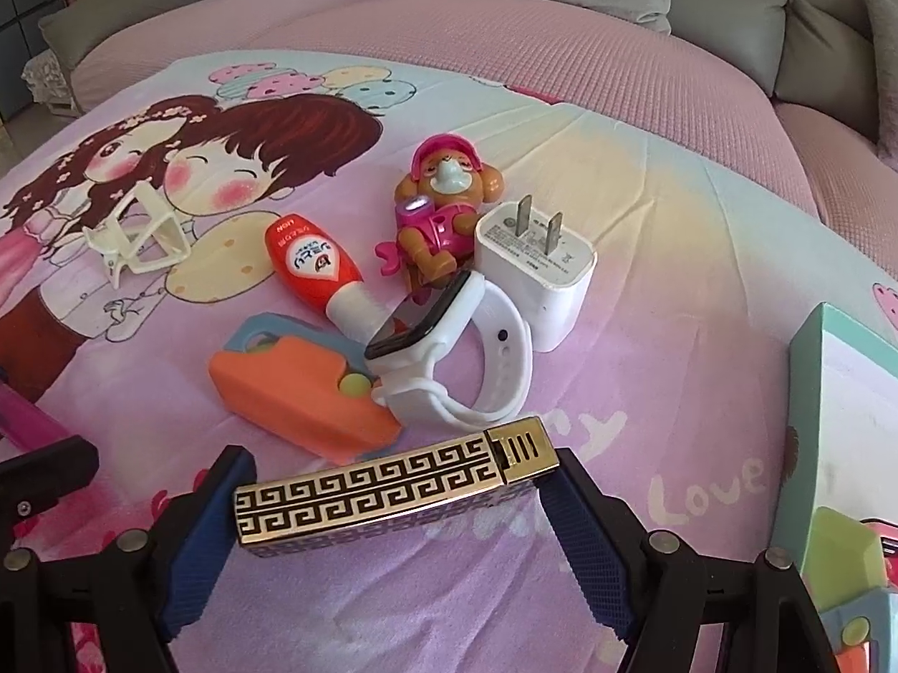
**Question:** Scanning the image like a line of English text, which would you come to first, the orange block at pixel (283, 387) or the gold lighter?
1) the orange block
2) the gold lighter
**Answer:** 1

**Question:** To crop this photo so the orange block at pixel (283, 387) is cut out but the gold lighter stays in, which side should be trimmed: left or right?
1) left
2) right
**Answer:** 1

